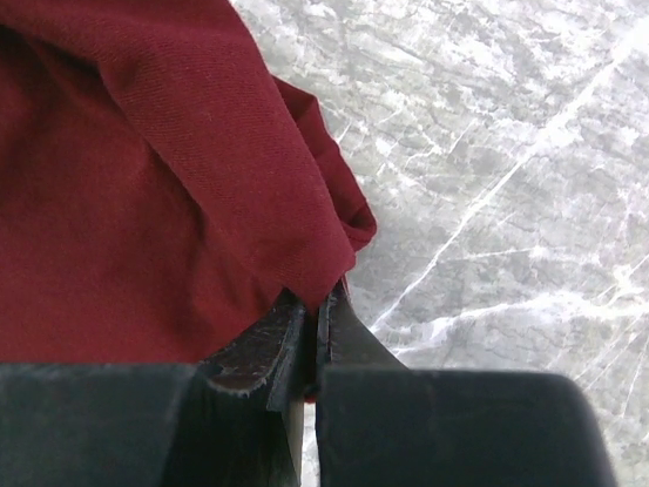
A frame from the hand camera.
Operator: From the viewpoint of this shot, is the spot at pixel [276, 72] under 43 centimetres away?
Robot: Yes.
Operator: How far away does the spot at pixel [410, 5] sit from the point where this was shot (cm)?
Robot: In this image, the depth of the spot at pixel [410, 5] is roughly 21 centimetres.
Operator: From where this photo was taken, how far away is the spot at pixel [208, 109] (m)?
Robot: The spot at pixel [208, 109] is at a depth of 0.12 metres.
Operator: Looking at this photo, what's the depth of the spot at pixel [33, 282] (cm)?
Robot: Seen from the camera, the spot at pixel [33, 282] lies at a depth of 18 centimetres.
